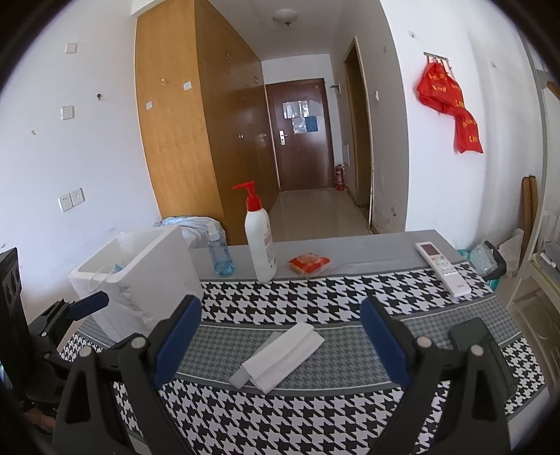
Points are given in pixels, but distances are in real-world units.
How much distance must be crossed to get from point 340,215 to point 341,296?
236.8 centimetres

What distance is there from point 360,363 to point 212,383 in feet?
0.67

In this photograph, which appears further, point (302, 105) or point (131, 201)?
point (302, 105)

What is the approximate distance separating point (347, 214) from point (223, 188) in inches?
65.57

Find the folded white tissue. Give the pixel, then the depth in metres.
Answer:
(278, 355), 0.256 metres

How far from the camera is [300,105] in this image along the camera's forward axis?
10.464 ft

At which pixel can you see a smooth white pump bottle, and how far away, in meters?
(259, 242), 0.393 meters

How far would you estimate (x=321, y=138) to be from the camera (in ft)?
11.22

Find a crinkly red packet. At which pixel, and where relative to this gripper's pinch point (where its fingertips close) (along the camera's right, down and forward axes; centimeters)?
(308, 264), offset (5.6, 1.7, 30.0)

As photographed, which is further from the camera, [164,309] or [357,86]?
[357,86]

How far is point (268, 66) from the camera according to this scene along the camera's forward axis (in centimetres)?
289.2

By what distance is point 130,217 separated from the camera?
1245mm

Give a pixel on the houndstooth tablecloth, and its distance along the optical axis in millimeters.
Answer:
(315, 413), 187 millimeters

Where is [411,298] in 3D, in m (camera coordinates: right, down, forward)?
(0.233, 0.108, 0.321)

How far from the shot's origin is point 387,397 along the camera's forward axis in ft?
0.60

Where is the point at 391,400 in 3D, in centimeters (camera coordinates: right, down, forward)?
(13.4, 19.6, 17.7)

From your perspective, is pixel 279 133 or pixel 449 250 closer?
pixel 449 250

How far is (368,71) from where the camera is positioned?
1337 mm

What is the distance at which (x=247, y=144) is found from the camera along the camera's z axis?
2114mm

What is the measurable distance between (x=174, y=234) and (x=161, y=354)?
0.30 m

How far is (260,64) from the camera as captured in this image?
2770 millimetres

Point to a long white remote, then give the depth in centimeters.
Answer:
(442,267), 34.0 centimeters
